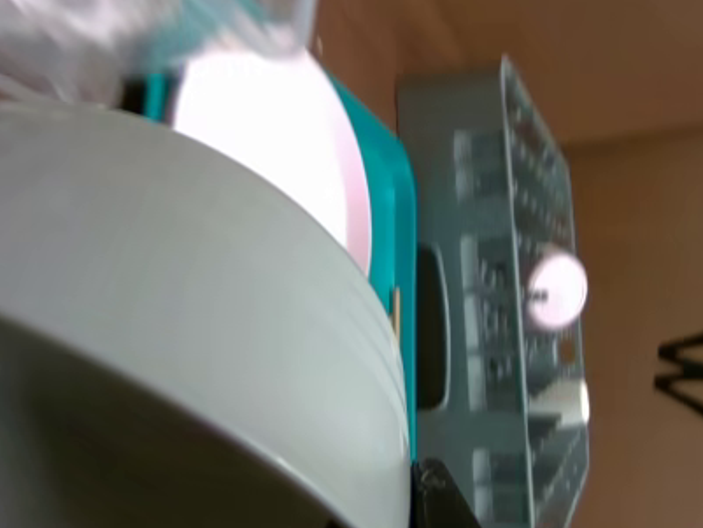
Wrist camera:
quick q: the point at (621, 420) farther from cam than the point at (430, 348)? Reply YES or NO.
YES
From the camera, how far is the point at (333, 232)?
~39.0 centimetres
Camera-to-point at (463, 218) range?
~51.2 centimetres
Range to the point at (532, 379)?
~75.9 centimetres
